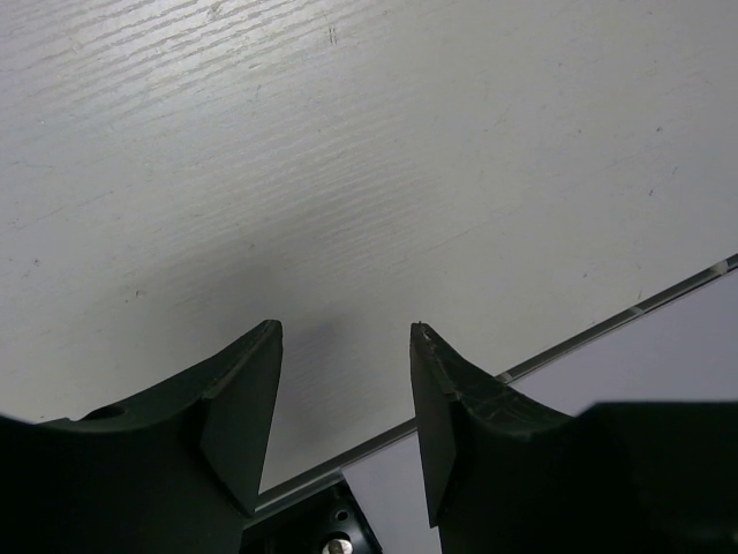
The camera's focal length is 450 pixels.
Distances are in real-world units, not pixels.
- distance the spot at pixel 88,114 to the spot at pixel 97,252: 5.6 cm
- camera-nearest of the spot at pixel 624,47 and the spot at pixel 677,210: The spot at pixel 624,47
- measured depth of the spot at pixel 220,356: 11.1 cm
